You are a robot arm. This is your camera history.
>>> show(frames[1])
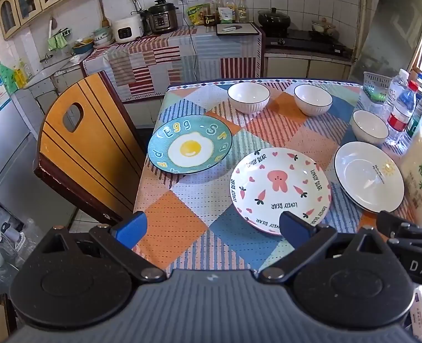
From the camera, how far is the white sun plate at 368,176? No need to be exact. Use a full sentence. The white sun plate at 368,176 sits 38 cm from the camera.
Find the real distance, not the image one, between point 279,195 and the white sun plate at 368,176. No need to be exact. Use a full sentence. Measured point to point, point 279,195 and the white sun plate at 368,176 are 24 cm apart.
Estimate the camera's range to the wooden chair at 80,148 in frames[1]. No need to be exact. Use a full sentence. From where the picture was taken, the wooden chair at 80,148 in frames[1] is about 42 cm away.
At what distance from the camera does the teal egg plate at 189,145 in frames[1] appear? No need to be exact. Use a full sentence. Relative to the camera, the teal egg plate at 189,145 in frames[1] sits at a depth of 49 cm.
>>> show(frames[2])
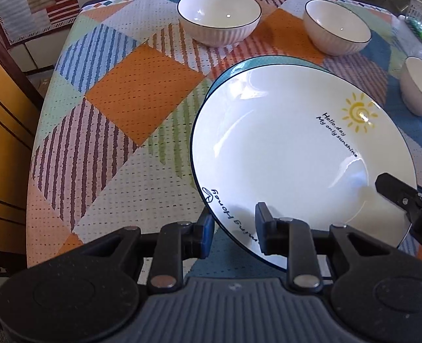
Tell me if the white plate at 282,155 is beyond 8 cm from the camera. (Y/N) Y
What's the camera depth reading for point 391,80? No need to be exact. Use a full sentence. Point 391,80 appears at a camera distance of 32 cm.
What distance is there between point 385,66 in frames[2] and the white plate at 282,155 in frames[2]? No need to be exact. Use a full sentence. The actual distance between point 385,66 in frames[2] and the white plate at 282,155 in frames[2] is close to 35 cm.
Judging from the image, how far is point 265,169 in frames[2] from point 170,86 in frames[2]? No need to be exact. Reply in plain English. Straight-line distance, point 265,169 in frames[2] to point 170,86 in frames[2]: 18 cm.
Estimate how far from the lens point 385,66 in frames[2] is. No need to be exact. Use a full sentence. From the look of it, point 385,66 in frames[2] is 33 cm from the camera.
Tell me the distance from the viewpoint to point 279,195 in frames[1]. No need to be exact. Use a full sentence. Along the camera's viewing axis, point 279,195 in frames[1] is 38 cm out.
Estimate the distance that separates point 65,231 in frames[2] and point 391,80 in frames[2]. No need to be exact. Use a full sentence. As the crow flies, point 65,231 in frames[2] to point 391,80 in frames[2] is 52 cm.
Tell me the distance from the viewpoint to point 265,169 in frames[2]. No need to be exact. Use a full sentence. The distance between the camera and point 265,169 in frames[2] comes out to 18 cm.
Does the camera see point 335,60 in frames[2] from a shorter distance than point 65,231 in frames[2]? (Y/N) N
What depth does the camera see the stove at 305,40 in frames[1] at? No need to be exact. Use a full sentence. The stove at 305,40 in frames[1] has a depth from the camera of 117 cm.
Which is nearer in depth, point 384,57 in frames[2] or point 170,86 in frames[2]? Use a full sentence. In the depth comparison of point 384,57 in frames[2] and point 170,86 in frames[2], the closer one is point 170,86 in frames[2].
